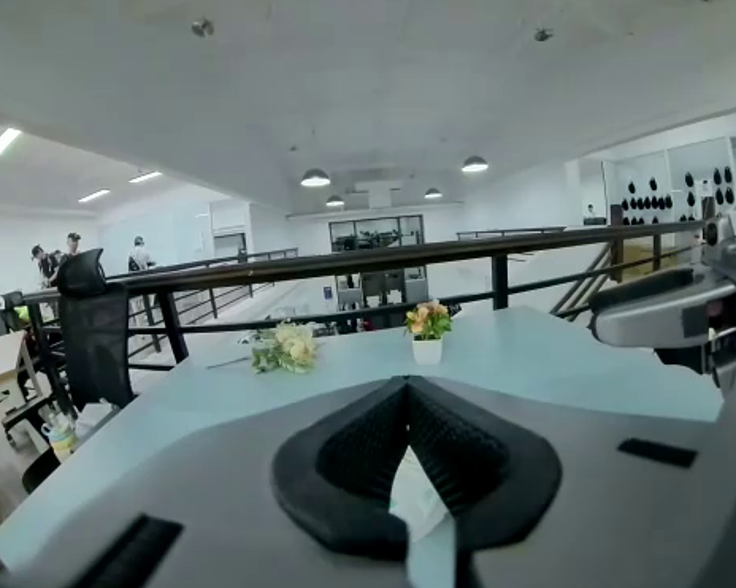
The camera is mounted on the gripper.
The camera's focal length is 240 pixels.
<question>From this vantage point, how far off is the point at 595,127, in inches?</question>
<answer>The point at 595,127 sits about 77.1 inches away.</answer>
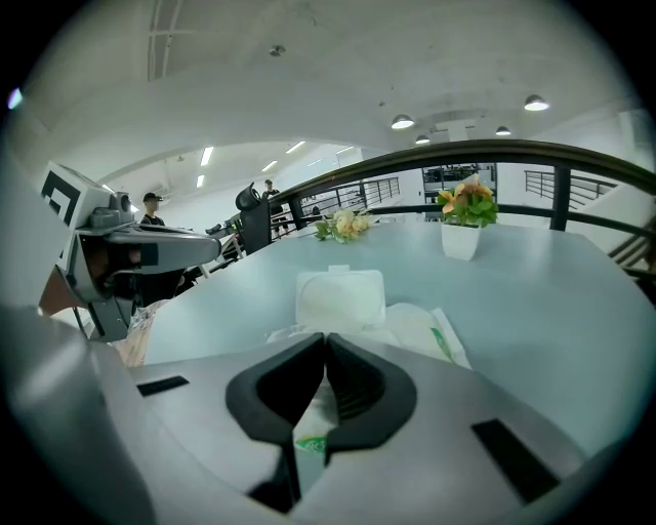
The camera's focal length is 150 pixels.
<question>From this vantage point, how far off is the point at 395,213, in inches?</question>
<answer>The point at 395,213 sits about 25.9 inches away.</answer>
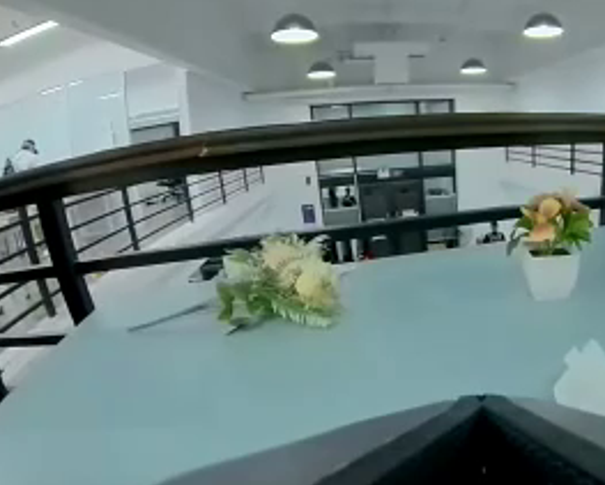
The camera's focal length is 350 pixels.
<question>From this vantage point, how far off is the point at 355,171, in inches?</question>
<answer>The point at 355,171 sits about 278.1 inches away.</answer>
